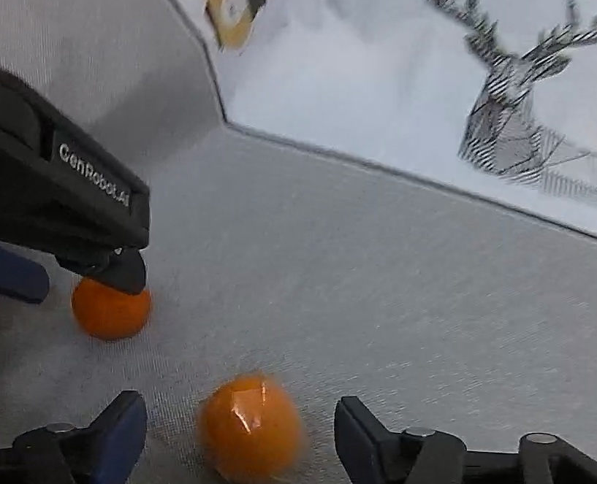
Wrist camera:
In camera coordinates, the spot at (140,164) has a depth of 30.5 cm.
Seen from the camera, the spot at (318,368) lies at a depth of 23.5 cm.
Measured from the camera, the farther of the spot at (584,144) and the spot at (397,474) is the spot at (584,144).
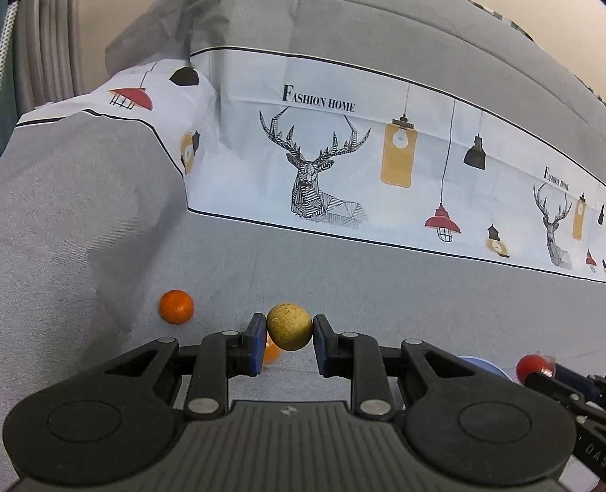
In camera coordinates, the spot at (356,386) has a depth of 7.0 cm.
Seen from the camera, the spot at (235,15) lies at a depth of 36.4 cm.
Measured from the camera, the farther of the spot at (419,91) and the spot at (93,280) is the spot at (419,91).
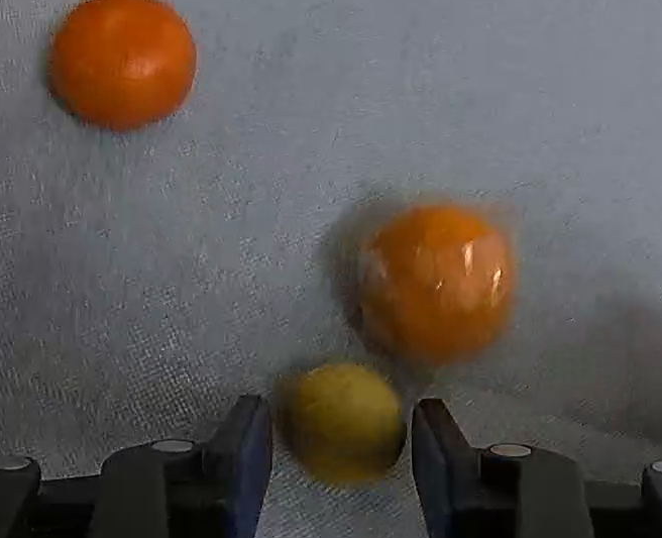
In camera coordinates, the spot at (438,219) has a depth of 17.6 cm.
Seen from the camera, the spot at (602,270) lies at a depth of 22.6 cm.
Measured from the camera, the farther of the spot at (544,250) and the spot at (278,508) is the spot at (544,250).
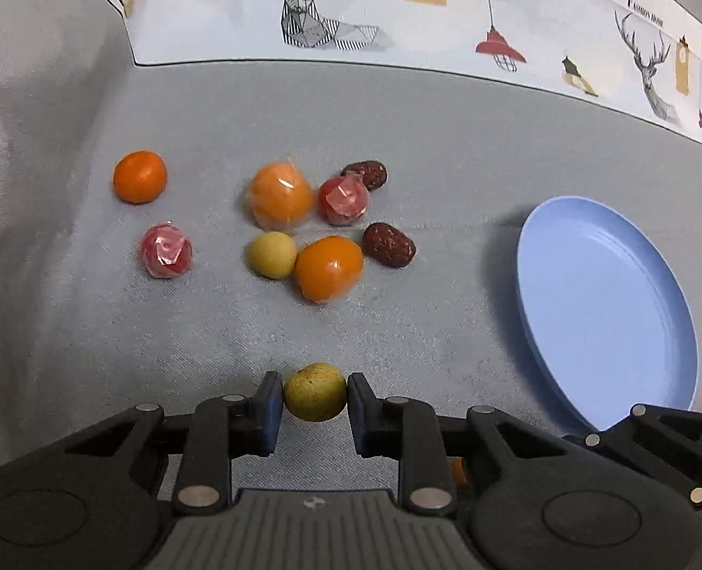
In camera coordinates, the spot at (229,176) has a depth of 26.3 cm.
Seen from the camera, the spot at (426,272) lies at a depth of 25.4 cm.
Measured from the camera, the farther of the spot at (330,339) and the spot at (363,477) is the spot at (330,339).
